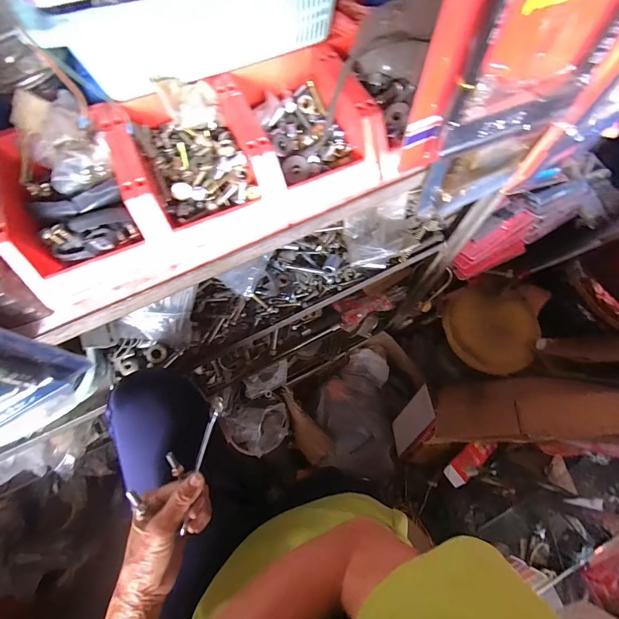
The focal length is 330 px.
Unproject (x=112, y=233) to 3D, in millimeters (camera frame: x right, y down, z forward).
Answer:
(-169, -66, 283)

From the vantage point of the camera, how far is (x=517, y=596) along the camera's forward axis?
0.669ft

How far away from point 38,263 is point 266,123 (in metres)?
0.248

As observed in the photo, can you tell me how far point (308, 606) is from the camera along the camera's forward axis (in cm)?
25.9

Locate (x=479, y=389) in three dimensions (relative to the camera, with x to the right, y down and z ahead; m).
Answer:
(0.475, 0.220, 0.926)

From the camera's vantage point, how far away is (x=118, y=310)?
1.039 feet

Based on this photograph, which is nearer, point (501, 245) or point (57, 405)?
point (57, 405)

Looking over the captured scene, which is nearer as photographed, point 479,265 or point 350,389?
point 479,265

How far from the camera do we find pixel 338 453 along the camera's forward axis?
1149mm

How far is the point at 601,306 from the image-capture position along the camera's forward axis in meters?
1.044

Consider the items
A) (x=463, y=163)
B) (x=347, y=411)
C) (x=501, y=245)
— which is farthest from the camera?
(x=347, y=411)

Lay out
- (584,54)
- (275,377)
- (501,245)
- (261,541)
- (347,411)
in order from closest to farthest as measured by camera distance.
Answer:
(584,54) → (261,541) → (501,245) → (275,377) → (347,411)

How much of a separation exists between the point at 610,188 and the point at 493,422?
651mm

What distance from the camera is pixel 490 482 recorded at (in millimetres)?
1044

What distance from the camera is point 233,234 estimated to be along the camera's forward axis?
311 mm

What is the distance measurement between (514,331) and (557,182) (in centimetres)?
42.0

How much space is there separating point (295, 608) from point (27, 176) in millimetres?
409

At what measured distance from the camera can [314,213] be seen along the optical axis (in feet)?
1.095

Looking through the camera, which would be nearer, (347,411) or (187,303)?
(187,303)

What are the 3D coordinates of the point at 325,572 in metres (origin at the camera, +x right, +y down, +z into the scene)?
(0.013, 0.208, 0.274)

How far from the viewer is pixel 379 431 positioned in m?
1.163

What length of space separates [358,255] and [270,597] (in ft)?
1.575

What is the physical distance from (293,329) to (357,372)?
43.1 centimetres
